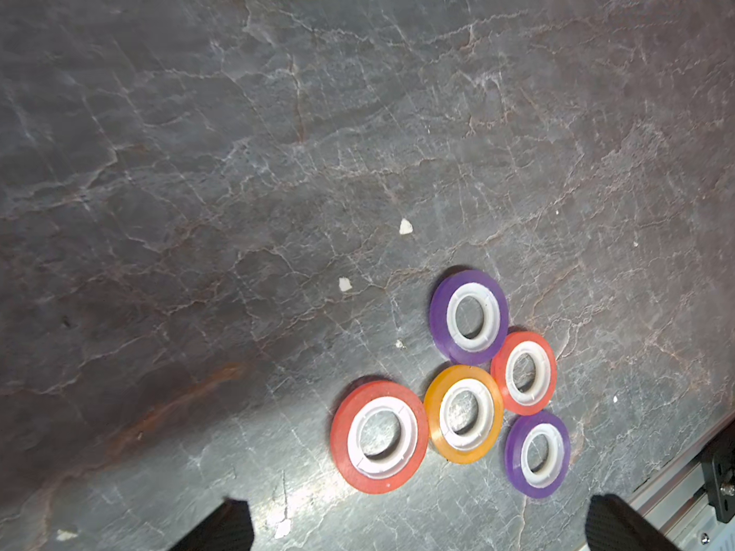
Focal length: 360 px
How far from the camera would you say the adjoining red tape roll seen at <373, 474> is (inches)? The adjoining red tape roll seen at <373, 474> lies at roughly 7.3in from the camera.
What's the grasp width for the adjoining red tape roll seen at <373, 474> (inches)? The adjoining red tape roll seen at <373, 474> has a width of 2.1in.
